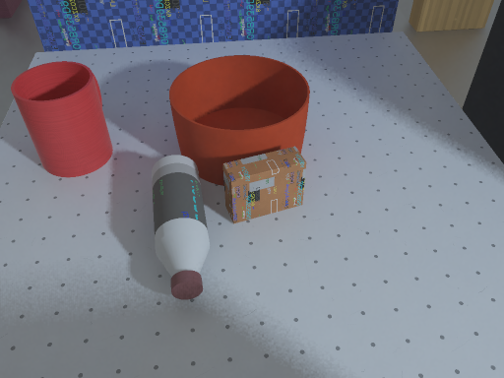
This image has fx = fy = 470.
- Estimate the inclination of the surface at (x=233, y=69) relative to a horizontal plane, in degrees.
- roughly 89 deg
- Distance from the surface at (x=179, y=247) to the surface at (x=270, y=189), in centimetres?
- roughly 13 centimeters
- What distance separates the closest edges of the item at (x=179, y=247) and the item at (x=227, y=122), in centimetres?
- roughly 1 centimeter
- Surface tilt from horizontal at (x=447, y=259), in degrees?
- roughly 0 deg
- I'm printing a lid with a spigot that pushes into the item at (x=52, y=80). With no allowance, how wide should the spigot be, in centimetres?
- roughly 9 centimeters
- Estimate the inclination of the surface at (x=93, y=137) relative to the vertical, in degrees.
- roughly 0 deg
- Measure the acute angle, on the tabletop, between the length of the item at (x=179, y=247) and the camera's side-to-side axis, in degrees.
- roughly 79 deg
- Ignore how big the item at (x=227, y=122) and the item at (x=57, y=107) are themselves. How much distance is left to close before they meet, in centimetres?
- roughly 9 centimeters
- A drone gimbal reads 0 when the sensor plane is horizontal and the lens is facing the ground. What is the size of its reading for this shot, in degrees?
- roughly 46 deg
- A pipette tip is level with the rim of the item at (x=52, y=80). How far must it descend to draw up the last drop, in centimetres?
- roughly 11 centimeters
